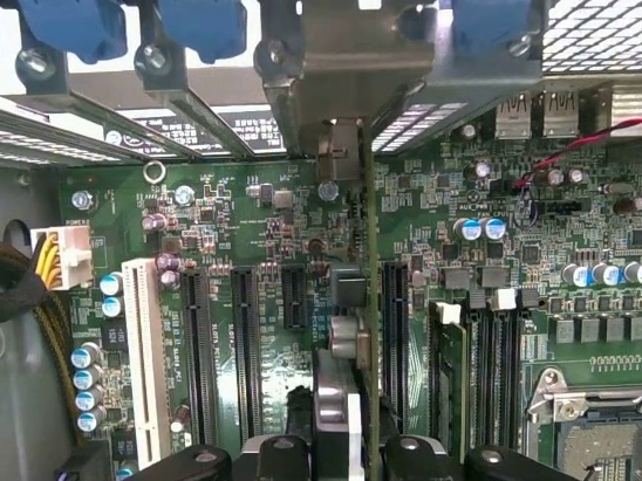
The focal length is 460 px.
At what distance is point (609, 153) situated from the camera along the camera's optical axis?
7.47 inches

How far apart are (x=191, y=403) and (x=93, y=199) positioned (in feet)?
0.306

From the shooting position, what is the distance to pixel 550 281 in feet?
0.631

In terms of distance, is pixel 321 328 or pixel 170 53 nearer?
pixel 170 53

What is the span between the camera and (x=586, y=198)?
0.191 m

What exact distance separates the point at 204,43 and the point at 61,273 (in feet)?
0.419

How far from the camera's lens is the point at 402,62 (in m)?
0.078

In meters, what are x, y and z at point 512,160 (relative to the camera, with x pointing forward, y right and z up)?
(0.189, 0.077, 0.032)

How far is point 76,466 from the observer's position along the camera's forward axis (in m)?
0.174

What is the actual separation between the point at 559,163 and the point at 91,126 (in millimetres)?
170

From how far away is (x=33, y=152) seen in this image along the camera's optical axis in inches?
5.55

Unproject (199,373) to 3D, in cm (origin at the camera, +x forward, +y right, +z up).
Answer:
(18.9, -5.1, -5.6)

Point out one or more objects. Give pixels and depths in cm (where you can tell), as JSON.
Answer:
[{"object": "motherboard", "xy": [240, 211], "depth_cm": 18.7}, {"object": "gpu", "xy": [367, 325]}]

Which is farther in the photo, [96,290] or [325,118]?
[96,290]

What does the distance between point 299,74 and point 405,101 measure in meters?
0.023

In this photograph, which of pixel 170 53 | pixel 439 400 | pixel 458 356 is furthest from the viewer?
pixel 439 400

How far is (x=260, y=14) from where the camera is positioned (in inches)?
2.96

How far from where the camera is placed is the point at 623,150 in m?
0.182
